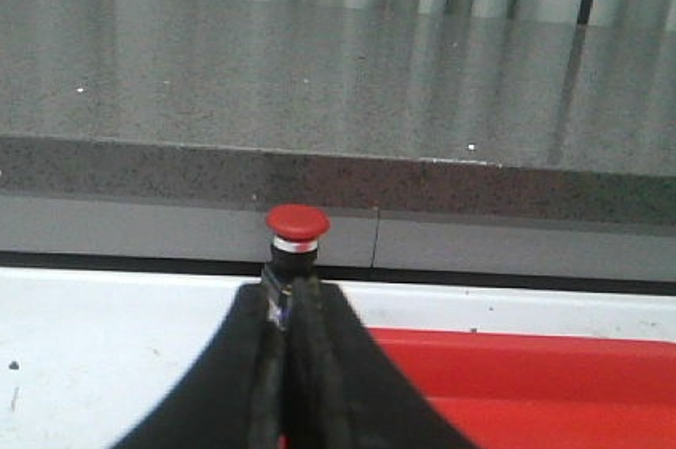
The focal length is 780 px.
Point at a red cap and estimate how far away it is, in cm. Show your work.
Position in the image: (294, 220)
Opposite edges: (267, 222), (329, 222)
Size in pixels = 329 − 267 = 62 px
Real size ≈ 3.7 cm
Depth = focal length × real size ÷ size in pixels = 780 × 3.7 ÷ 62 = 46.5 cm
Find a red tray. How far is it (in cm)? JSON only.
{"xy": [651, 435], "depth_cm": 41.6}
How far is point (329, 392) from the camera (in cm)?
8.7
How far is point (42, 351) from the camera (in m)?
0.449
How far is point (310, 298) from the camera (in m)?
0.114
